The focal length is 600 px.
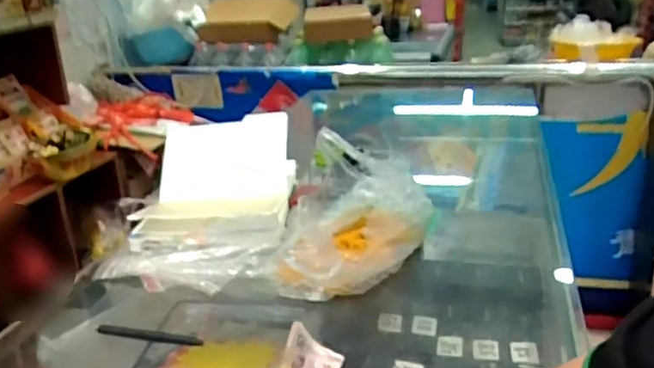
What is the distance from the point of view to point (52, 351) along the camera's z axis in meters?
1.651

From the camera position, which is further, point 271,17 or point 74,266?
point 271,17

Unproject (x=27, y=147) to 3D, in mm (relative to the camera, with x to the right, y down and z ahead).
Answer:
(-937, -114, 1833)

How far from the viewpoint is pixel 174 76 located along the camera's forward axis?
2.541m

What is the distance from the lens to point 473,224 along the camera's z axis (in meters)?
1.109

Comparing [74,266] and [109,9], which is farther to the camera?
[109,9]

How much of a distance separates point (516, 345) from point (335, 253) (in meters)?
0.249

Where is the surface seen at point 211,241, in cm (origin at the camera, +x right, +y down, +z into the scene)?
(-15.3, 7.6, 79.3)

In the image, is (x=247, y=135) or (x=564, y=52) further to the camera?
(x=564, y=52)

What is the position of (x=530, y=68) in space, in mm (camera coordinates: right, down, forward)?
(637, -363, 1913)

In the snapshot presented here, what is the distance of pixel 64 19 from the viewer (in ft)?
8.237

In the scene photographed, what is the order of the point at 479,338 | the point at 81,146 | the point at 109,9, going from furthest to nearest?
the point at 109,9, the point at 81,146, the point at 479,338

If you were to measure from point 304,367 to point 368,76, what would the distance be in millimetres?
1726

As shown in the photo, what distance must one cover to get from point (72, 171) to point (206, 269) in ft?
4.162

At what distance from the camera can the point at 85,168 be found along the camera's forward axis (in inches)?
73.88

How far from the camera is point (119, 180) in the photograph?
2159 mm

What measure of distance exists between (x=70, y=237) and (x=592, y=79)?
169.0 centimetres

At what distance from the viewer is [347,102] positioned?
2062mm

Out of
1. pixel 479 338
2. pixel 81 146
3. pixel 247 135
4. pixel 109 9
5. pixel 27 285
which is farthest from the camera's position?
pixel 109 9

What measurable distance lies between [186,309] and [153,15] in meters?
2.074

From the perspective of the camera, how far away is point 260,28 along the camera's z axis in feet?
9.292

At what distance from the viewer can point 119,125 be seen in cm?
224.2

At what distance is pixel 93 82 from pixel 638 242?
7.131 feet
